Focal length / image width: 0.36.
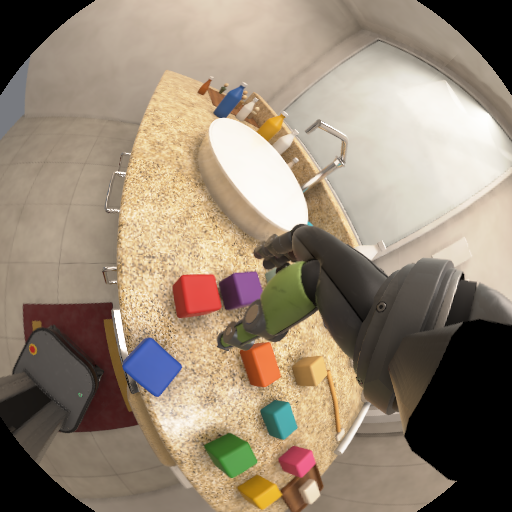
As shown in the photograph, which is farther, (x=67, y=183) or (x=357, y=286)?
(x=67, y=183)

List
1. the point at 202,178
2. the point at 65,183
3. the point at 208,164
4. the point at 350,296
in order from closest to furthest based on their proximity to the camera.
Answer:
the point at 350,296
the point at 208,164
the point at 202,178
the point at 65,183

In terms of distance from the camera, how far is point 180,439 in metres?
0.165

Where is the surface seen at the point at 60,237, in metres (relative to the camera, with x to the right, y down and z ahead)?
(-1.248, -0.118, 0.672)

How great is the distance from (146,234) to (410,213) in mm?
1247

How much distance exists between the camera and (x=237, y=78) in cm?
130.8

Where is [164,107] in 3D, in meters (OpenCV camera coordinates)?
(-0.358, -0.581, 0.480)

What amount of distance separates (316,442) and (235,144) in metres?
0.908

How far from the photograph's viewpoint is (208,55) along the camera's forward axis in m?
0.954

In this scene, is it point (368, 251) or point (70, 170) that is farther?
point (70, 170)

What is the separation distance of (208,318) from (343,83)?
1.961m

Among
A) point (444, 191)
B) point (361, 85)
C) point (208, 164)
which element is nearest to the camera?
point (208, 164)

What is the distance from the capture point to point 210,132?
16.41 inches

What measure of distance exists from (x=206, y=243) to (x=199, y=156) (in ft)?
0.941

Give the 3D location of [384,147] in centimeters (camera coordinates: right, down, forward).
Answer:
(86.4, -72.9, 85.4)

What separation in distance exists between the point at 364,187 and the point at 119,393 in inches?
76.48

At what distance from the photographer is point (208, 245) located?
0.378 meters

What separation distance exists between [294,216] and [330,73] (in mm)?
1837

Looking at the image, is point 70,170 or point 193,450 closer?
point 193,450

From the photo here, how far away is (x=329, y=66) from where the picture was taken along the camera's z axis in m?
1.049

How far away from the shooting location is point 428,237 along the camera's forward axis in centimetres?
74.9

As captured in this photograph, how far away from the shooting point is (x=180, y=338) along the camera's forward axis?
0.259 meters

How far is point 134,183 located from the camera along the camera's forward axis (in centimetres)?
30.9
